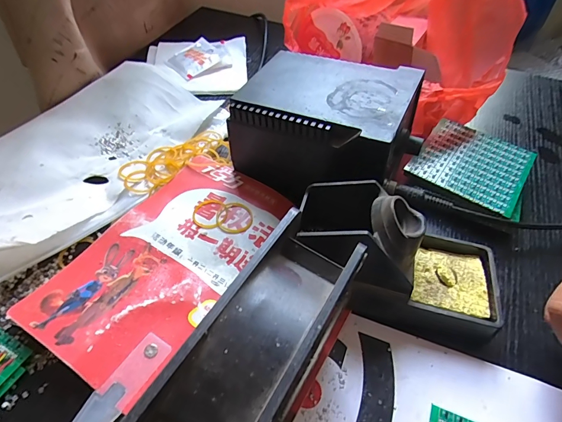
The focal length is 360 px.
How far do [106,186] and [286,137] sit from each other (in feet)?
0.572

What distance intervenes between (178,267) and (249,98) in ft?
0.479

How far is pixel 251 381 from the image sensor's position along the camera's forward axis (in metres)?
0.124

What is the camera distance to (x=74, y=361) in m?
0.224

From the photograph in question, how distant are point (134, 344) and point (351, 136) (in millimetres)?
208

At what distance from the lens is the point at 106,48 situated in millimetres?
458

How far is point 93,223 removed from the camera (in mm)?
300

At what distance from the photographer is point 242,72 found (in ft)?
1.525

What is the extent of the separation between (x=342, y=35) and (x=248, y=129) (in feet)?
0.654

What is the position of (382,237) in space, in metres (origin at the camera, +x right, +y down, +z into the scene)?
(0.064, 0.017, 0.225)

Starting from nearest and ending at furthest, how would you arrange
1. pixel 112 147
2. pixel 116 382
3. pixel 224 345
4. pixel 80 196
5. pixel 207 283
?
pixel 224 345
pixel 116 382
pixel 207 283
pixel 80 196
pixel 112 147

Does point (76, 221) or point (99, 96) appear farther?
point (99, 96)

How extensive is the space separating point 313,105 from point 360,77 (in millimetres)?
59

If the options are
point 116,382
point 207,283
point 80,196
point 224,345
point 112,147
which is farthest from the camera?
point 112,147

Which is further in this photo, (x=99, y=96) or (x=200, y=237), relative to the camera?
(x=99, y=96)

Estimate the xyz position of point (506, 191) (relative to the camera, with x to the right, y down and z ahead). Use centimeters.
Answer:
(20.1, -1.7, 31.9)

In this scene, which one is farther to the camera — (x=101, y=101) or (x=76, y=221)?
(x=101, y=101)

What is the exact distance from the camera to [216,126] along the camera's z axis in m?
0.389

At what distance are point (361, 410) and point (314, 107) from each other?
214 mm

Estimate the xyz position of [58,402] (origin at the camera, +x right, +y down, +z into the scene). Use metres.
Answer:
(-0.138, 0.118, 0.224)

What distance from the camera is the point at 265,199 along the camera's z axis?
1.064 ft

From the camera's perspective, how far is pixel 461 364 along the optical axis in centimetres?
24.3

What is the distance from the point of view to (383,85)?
0.297m
